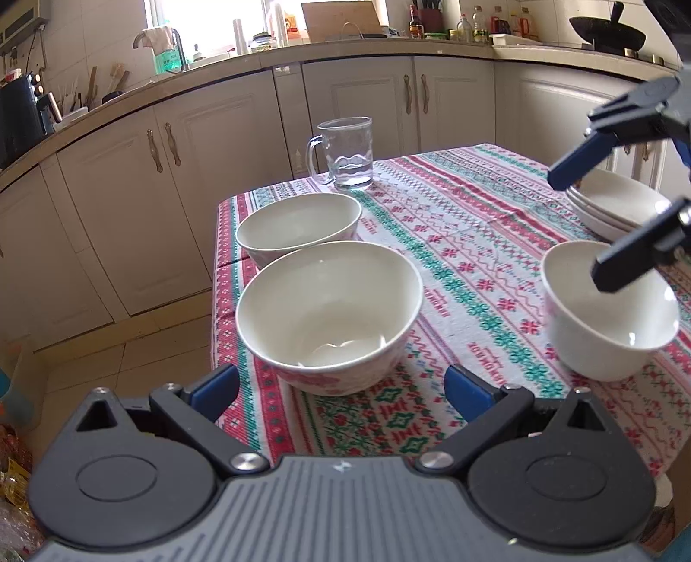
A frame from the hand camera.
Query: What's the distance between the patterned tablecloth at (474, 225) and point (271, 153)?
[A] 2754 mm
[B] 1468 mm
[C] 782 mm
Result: C
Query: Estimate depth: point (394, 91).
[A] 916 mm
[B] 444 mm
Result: A
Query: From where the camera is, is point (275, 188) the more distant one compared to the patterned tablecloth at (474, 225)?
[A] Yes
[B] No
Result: A
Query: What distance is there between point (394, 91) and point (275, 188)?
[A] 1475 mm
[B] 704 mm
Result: B
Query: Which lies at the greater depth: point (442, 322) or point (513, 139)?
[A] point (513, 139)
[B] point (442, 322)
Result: A
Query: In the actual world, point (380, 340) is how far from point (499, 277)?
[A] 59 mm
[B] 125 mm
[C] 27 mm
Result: B
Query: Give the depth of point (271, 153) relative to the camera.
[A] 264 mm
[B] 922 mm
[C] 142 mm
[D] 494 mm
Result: B
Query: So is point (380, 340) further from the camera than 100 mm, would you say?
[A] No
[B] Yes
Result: B
